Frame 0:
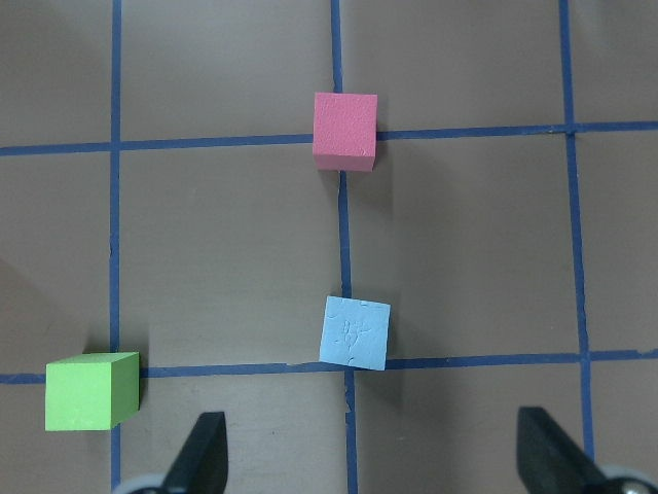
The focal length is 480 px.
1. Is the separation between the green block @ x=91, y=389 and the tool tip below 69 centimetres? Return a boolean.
True
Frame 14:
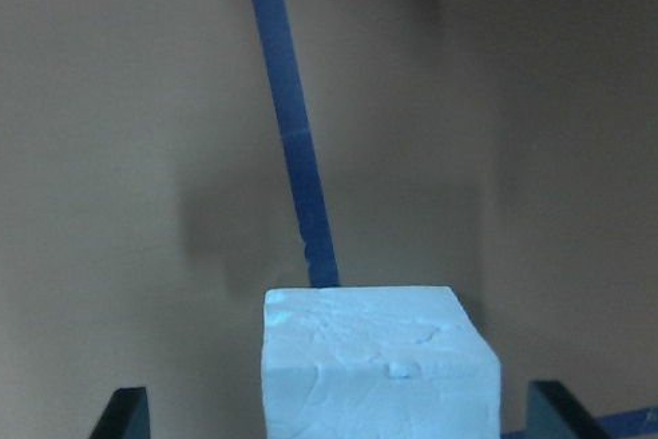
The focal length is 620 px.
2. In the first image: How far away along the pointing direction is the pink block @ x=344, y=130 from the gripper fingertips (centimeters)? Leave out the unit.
30.1
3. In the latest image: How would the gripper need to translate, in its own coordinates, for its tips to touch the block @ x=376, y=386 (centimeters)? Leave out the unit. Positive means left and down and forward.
(-1.0, -0.8, -1.0)
